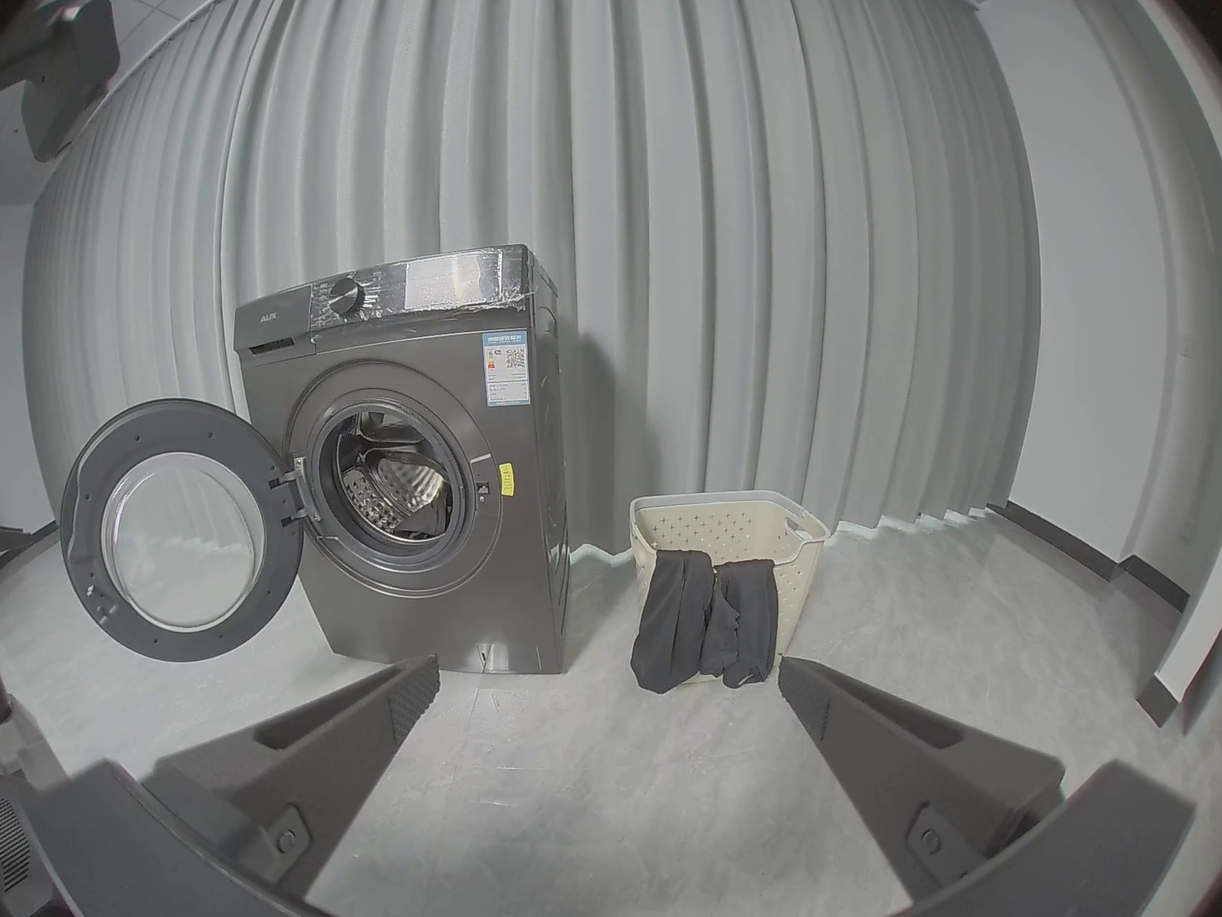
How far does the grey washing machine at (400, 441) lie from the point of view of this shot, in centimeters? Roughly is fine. roughly 87 cm
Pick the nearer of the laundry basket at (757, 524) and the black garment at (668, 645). the black garment
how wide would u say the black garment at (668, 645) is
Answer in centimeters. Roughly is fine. roughly 11 cm
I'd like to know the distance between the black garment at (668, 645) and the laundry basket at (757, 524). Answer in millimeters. roughly 428 mm
